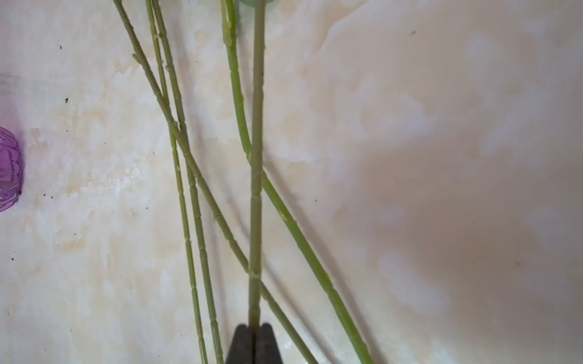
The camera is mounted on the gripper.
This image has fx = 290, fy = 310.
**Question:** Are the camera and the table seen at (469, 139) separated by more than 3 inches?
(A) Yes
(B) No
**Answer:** A

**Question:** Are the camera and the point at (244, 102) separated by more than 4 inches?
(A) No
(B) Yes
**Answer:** B

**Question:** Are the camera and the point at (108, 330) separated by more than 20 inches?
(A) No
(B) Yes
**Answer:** A

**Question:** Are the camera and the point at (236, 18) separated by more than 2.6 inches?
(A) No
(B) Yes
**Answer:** B

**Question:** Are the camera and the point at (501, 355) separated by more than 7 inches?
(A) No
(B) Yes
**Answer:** A

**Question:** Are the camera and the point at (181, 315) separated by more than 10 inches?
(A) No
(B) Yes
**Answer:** A

